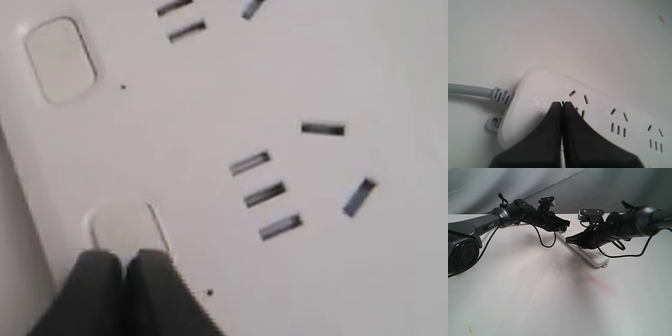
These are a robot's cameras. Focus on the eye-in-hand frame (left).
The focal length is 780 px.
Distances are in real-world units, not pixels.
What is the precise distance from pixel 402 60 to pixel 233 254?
6.5cm

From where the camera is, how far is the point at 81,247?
0.14 meters

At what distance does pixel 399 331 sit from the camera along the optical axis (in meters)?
0.14

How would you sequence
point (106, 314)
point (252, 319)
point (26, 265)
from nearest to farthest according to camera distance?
1. point (106, 314)
2. point (252, 319)
3. point (26, 265)

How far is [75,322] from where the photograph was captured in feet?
0.30

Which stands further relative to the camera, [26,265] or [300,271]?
[26,265]

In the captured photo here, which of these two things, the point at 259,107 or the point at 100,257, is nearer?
the point at 100,257

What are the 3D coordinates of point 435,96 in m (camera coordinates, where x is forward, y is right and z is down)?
(0.175, 0.045, -0.016)

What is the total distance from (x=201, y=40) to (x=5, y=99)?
4.1 centimetres

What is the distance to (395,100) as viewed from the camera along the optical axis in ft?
0.48

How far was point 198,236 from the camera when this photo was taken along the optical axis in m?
0.14

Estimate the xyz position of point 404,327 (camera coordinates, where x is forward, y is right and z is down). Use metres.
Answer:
(0.135, 0.029, 0.026)

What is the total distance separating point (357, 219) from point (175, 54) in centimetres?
4.6

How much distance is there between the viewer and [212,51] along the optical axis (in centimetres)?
15.2

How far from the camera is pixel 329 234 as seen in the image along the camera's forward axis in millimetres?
140

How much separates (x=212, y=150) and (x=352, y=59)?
0.102 feet

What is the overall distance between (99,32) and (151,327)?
0.08 metres

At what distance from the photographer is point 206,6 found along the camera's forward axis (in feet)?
0.51

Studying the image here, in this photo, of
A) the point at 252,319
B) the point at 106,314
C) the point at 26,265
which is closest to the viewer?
the point at 106,314

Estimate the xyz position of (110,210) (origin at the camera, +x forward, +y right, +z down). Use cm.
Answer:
(14.4, -2.1, 0.8)

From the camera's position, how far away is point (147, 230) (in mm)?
142

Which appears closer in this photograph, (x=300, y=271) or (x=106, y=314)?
(x=106, y=314)

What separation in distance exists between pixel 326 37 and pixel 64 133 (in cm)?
5.3
